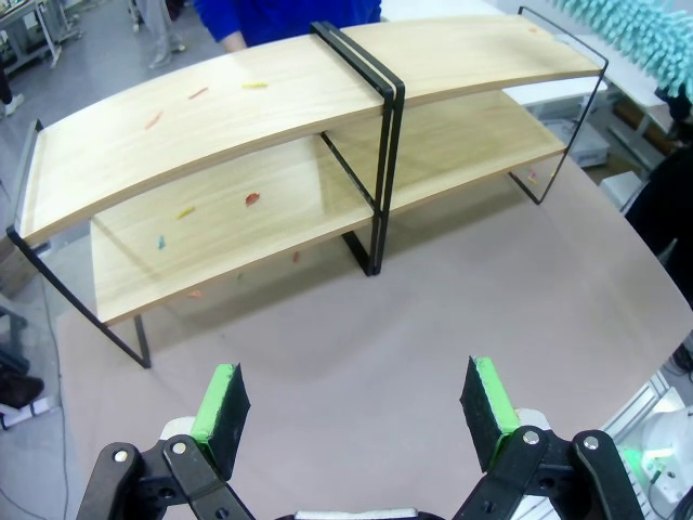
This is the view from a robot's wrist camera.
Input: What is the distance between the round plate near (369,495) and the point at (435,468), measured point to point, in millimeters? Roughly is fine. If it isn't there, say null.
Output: null
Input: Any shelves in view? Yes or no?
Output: yes
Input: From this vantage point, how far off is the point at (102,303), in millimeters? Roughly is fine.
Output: ~452 mm
